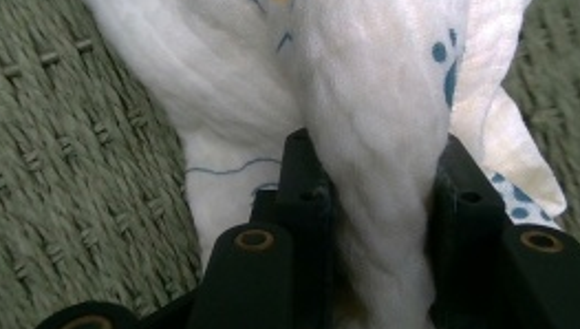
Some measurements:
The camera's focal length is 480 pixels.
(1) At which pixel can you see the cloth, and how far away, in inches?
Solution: (367, 91), 3 inches
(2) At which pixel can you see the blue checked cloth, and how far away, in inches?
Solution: No blue checked cloth in this image.
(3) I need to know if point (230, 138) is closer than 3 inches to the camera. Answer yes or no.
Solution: No.
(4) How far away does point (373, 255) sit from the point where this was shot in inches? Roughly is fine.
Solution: 3 inches.
